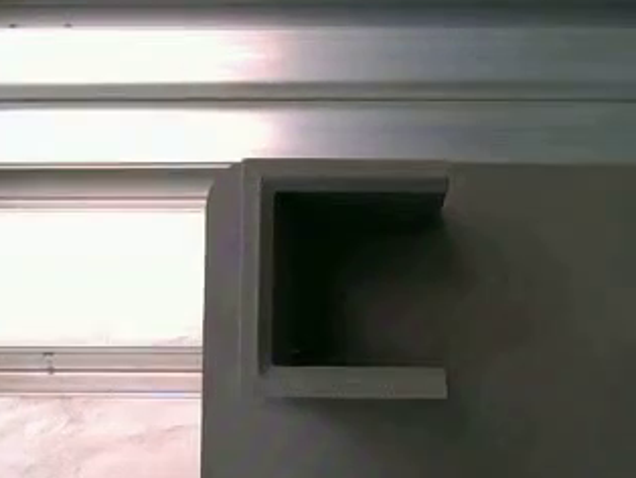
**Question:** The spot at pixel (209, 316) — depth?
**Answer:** 0.169m.

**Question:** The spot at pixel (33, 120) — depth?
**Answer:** 0.185m.

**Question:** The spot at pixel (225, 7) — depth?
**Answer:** 0.186m.

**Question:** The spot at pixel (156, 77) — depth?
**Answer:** 0.184m.

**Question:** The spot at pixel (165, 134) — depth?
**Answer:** 0.182m.

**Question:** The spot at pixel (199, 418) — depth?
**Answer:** 0.172m.

